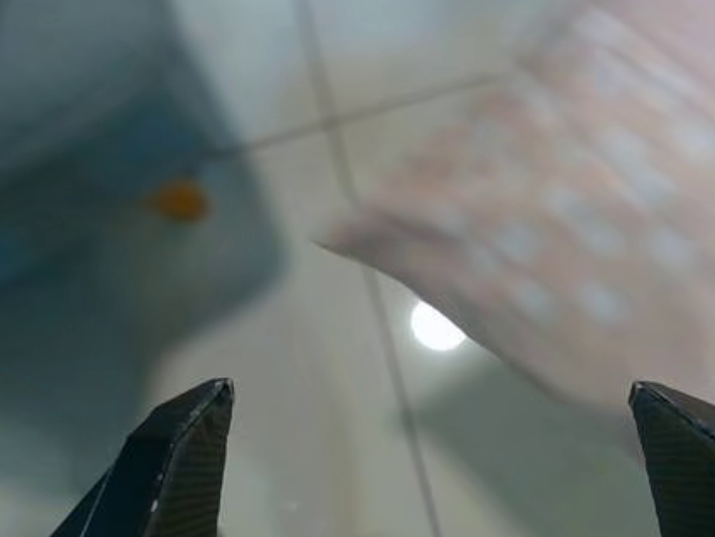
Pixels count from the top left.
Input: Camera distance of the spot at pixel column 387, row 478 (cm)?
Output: 65.9
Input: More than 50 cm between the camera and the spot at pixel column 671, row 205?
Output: no
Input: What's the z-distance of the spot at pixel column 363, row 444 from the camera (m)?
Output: 0.671
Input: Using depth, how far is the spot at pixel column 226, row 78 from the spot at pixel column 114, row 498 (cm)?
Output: 79.1
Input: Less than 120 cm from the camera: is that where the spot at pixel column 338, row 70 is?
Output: yes
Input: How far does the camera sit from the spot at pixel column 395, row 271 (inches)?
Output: 13.5
